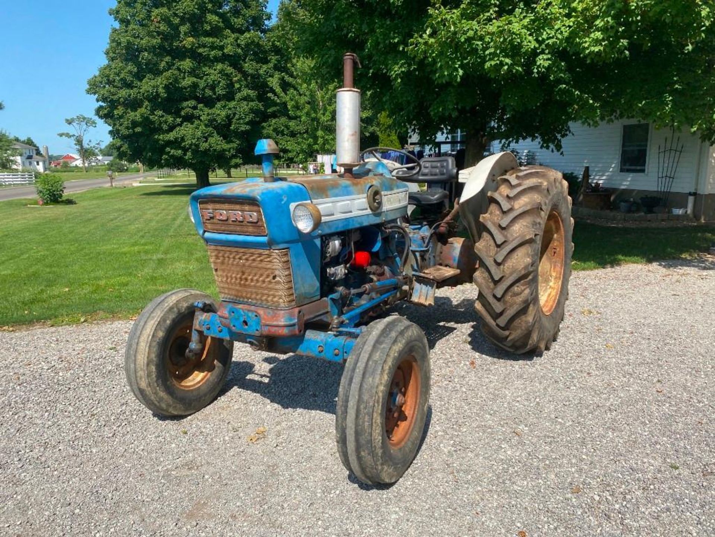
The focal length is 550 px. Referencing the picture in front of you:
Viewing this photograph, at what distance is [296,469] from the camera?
3.23 metres

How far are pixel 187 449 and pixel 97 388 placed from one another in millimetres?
1405

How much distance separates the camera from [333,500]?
2930mm

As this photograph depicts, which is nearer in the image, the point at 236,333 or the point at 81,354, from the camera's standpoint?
the point at 236,333

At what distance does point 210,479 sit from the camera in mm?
3162

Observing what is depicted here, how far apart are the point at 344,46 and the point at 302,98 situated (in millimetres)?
13098

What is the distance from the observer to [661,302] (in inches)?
258

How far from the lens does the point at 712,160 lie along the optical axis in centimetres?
1270

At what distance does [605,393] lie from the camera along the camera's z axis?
415 centimetres

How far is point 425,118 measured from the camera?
1075cm

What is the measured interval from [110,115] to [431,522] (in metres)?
27.9

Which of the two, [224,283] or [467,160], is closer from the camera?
[224,283]

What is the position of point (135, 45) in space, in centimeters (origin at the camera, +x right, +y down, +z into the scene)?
(-1018, -1021, 2511)

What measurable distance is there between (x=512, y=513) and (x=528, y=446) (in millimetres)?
695

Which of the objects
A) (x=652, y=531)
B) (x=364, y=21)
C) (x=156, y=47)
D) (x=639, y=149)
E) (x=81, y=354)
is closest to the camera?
(x=652, y=531)

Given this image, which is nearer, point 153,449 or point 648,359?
point 153,449

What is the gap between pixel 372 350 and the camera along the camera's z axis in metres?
2.91

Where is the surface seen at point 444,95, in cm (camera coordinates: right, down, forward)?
(140, -279, 881)

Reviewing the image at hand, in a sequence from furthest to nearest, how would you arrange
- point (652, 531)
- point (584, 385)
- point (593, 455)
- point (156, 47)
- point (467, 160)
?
1. point (156, 47)
2. point (467, 160)
3. point (584, 385)
4. point (593, 455)
5. point (652, 531)

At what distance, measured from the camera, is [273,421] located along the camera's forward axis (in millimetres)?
3830

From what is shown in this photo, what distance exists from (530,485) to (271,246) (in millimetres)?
1975

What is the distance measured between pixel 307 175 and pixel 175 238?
8.72m

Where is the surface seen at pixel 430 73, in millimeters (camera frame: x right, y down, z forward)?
(1177, -3152, 8844)
